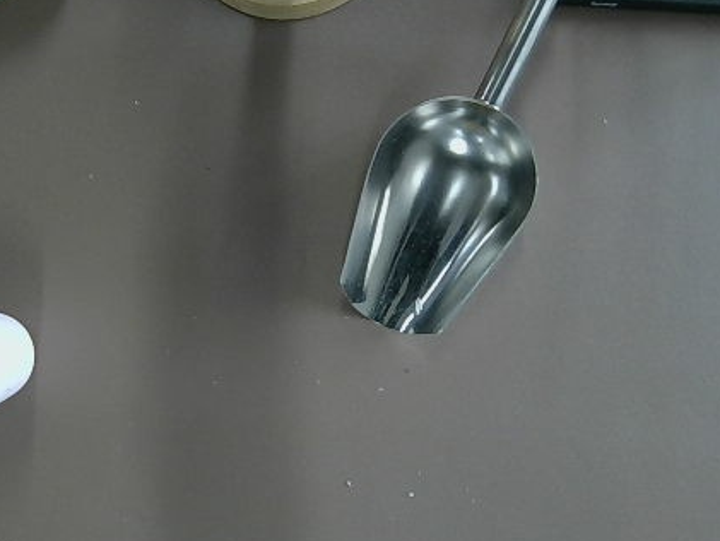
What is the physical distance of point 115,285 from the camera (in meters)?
0.51

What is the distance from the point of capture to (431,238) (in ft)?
1.58

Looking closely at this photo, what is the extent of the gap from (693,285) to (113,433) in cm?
37.8

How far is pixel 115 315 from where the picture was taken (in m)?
0.51

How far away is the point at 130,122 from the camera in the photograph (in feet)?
1.67

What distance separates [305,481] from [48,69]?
0.32m

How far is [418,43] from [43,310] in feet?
0.98

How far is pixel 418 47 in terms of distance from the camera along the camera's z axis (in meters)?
0.51

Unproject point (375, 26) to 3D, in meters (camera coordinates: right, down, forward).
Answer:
(0.010, -0.158, 0.512)

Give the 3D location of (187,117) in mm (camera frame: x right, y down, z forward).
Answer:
(-113, -101, 510)

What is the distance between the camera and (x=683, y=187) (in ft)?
1.67

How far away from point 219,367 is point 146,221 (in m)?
0.11

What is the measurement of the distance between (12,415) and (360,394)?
22.8 cm

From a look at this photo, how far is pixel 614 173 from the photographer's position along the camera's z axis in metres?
0.51

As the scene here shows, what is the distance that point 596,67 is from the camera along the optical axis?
20.12 inches

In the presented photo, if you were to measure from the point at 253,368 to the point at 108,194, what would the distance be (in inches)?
5.88

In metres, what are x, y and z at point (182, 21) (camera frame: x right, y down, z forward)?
(-0.117, -0.164, 0.512)

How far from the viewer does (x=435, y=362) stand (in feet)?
1.66
